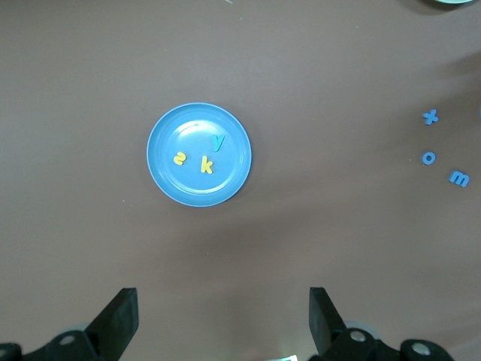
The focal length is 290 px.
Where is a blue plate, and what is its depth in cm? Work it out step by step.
Position in the image: (169, 131)
Edge pixels: (146, 154), (252, 154)
Size in pixels = 252 - 146 = 106 px
Actual size ~ 20.0 cm
Distance from the camera = focal length * actual size / size in pixels = 290 * 20.0 / 106 = 54.7 cm
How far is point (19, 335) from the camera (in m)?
0.64
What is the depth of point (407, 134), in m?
0.57
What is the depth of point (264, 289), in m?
0.63
